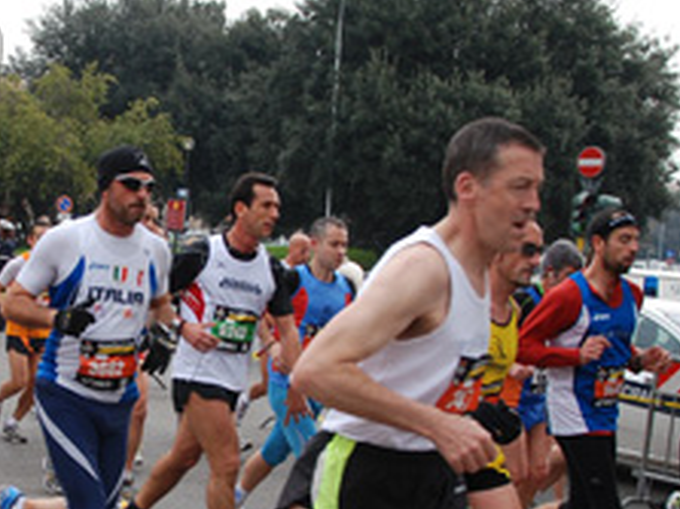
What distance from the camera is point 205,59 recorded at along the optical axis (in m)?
51.6

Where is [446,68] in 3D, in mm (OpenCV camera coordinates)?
(2826, -5040, 38306)

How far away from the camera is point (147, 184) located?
5.38m

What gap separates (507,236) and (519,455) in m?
3.40

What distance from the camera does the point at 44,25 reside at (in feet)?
177

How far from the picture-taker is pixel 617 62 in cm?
3887

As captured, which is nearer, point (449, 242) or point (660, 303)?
point (449, 242)

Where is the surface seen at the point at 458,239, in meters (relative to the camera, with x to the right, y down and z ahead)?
(0.30, -0.04, 3.67)

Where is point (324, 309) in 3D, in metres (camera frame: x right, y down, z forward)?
(-0.10, 0.34, 8.47)

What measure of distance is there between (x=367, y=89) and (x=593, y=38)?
626 centimetres

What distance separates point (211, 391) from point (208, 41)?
46.4 m

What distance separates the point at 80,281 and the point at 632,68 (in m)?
35.6

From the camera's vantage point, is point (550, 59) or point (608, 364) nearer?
point (608, 364)

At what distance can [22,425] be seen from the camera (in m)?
11.8

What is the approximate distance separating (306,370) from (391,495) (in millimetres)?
408

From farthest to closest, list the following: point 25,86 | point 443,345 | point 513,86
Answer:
point 25,86, point 513,86, point 443,345

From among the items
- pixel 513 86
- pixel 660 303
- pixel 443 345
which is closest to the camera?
pixel 443 345

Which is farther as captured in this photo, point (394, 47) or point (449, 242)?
point (394, 47)

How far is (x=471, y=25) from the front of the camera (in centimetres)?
3780

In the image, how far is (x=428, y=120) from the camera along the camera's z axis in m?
36.5

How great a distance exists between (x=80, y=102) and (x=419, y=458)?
149 feet

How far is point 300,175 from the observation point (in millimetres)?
39563

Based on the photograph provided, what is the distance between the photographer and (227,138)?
4992 centimetres
